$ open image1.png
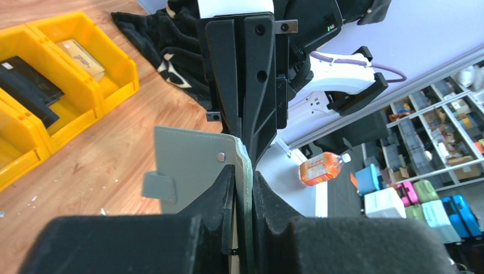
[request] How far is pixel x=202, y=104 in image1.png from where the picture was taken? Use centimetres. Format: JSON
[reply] {"result_cm": 75.3}
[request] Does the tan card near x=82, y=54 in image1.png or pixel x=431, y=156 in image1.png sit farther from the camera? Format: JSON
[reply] {"result": "pixel x=431, y=156 in image1.png"}
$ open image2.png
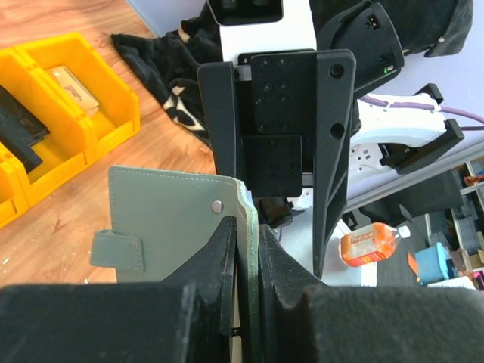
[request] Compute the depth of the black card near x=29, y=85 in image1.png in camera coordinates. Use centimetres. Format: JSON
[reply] {"result_cm": 41.1}
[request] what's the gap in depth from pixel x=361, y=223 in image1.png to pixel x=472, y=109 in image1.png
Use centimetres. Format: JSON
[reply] {"result_cm": 418.1}
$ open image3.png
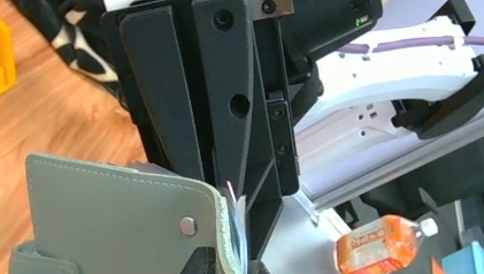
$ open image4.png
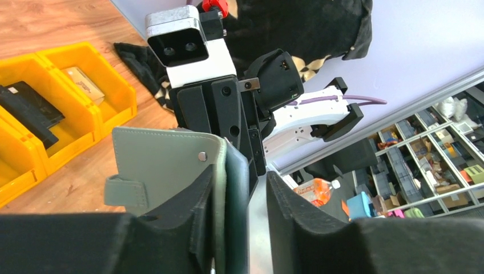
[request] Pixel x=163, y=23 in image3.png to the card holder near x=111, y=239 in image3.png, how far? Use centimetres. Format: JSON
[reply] {"result_cm": 8.3}
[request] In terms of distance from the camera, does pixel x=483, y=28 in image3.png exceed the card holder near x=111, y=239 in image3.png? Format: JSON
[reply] {"result": true}
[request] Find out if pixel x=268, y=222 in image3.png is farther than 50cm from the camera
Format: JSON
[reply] {"result": false}
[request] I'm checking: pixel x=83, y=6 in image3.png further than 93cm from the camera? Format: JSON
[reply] {"result": false}
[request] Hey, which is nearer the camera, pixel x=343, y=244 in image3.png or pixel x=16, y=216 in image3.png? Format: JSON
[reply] {"result": "pixel x=16, y=216 in image3.png"}
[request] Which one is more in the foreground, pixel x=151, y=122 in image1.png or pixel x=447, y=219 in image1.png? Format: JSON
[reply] {"result": "pixel x=151, y=122 in image1.png"}
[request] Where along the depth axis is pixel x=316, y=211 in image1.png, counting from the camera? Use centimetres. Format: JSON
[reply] {"result_cm": 99.9}
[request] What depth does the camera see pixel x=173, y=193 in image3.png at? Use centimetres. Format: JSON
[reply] {"result_cm": 16.5}
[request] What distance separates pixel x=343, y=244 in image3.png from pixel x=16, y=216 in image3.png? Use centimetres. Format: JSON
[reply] {"result_cm": 67.3}
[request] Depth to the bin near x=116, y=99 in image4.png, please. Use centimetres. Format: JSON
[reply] {"result_cm": 57.3}
